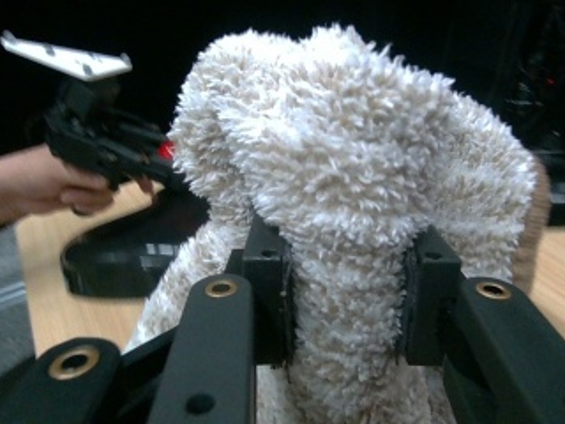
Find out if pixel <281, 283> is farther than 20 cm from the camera no
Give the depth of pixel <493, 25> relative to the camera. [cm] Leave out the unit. 124.7
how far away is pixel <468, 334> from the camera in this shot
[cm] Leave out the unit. 6.5
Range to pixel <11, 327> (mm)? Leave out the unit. 1134
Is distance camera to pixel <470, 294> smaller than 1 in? no
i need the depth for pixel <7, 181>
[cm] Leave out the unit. 36.6
